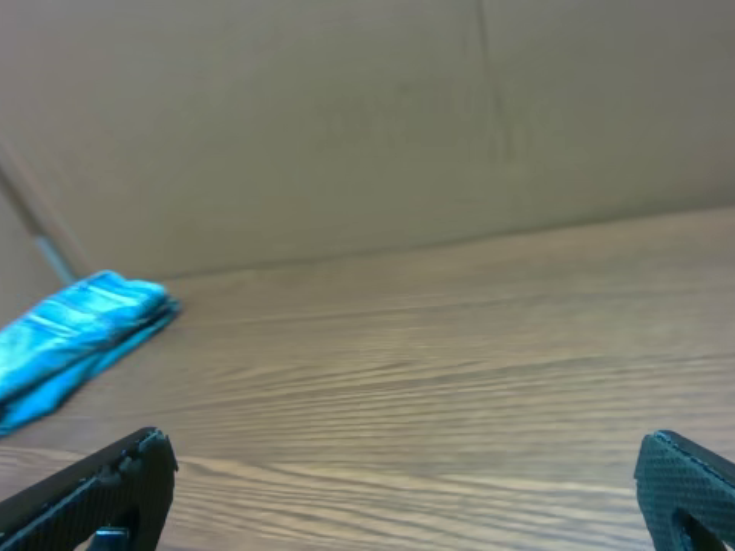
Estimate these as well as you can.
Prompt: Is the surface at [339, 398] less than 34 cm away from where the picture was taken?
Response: no

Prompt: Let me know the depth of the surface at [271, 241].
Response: 77 cm

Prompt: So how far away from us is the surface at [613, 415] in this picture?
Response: 32 cm

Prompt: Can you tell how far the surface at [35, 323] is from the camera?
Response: 69 cm

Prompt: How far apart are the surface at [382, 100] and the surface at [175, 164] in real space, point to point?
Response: 35 cm

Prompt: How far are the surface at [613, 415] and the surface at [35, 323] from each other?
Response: 71 cm

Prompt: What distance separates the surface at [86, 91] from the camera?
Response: 74 cm

